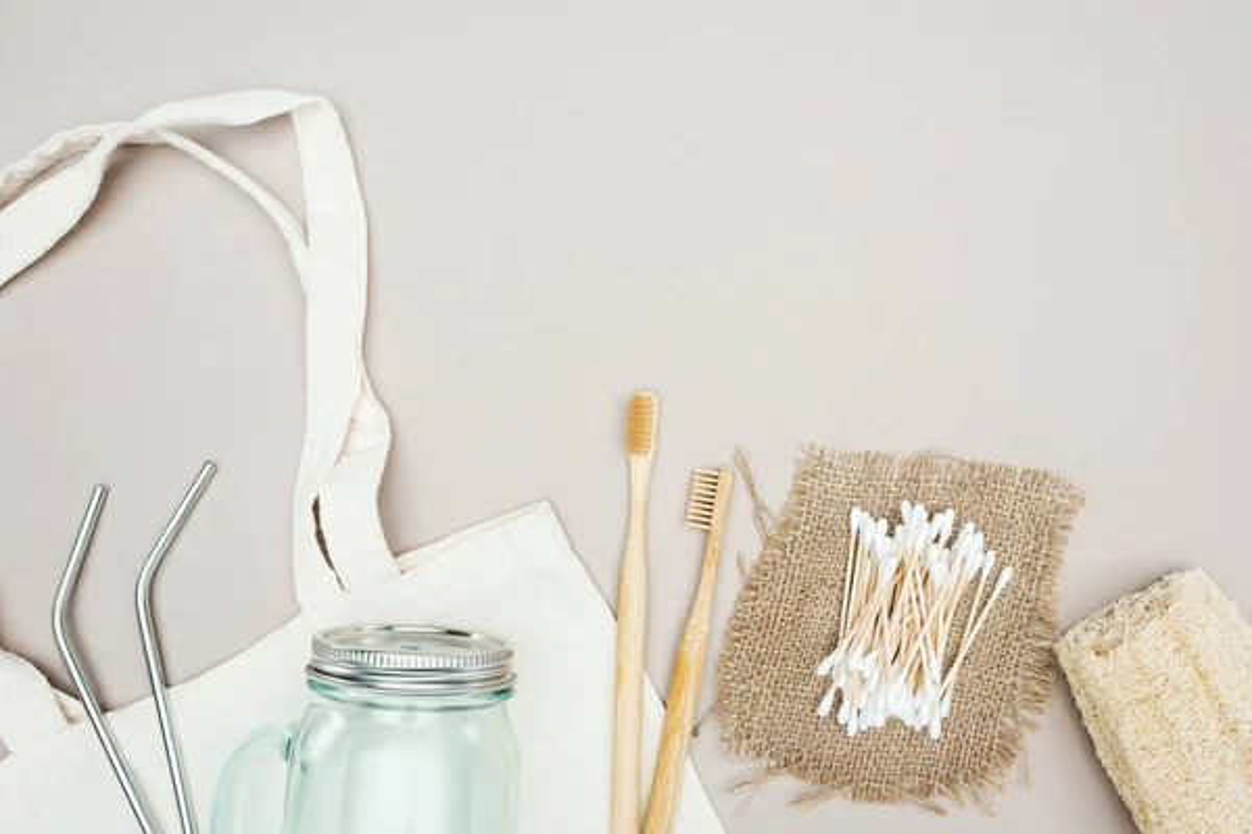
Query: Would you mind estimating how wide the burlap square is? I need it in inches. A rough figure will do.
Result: 6 inches
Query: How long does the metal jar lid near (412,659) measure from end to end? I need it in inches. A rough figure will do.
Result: 3 inches
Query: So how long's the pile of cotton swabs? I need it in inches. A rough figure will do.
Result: 4 inches
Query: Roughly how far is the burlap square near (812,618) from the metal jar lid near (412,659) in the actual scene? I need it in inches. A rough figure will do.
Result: 7 inches
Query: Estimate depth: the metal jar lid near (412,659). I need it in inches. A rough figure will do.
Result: 27 inches
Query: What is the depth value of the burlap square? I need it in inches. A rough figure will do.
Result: 31 inches
